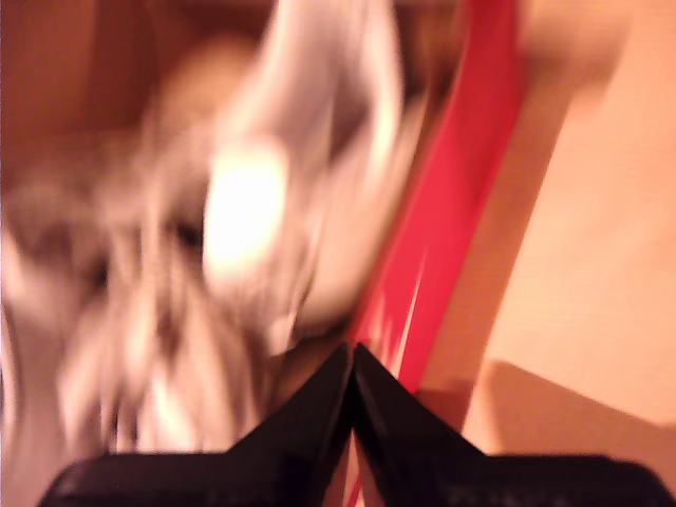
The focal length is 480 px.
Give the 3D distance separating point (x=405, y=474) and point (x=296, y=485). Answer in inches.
0.7 in
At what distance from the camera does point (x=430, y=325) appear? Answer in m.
0.204 m
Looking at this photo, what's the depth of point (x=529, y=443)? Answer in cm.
18.8 cm
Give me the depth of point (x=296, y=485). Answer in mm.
62 mm
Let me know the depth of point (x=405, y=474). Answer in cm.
6.9 cm
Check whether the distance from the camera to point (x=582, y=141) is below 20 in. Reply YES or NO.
YES
